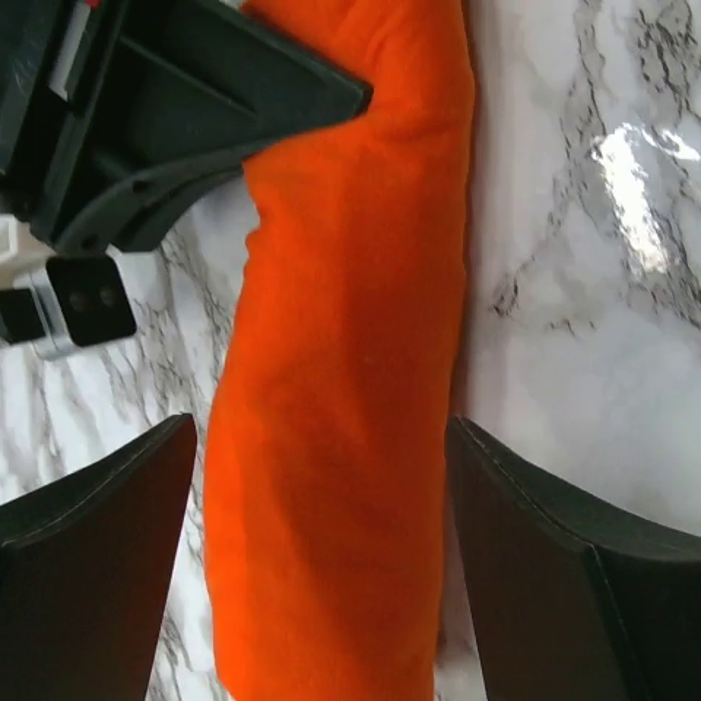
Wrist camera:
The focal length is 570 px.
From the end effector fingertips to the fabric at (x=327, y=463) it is 16 millimeters.
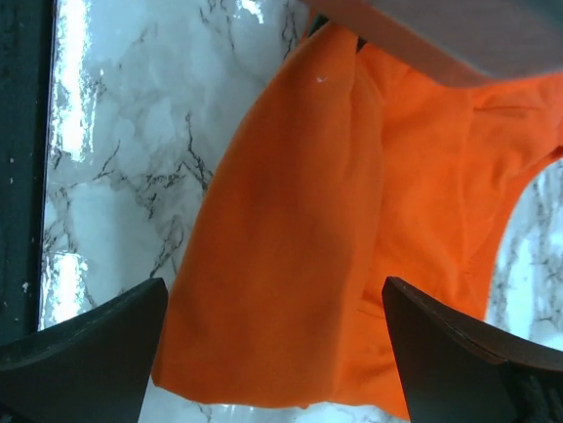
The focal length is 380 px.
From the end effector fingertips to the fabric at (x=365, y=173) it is 65 millimeters.
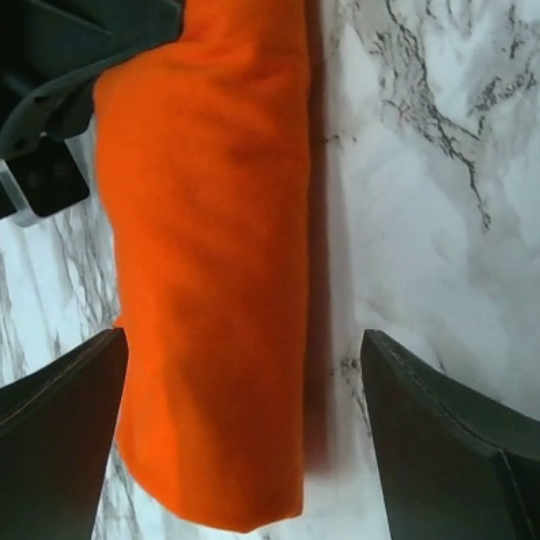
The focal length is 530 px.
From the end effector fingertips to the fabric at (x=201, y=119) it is 68 millimeters.
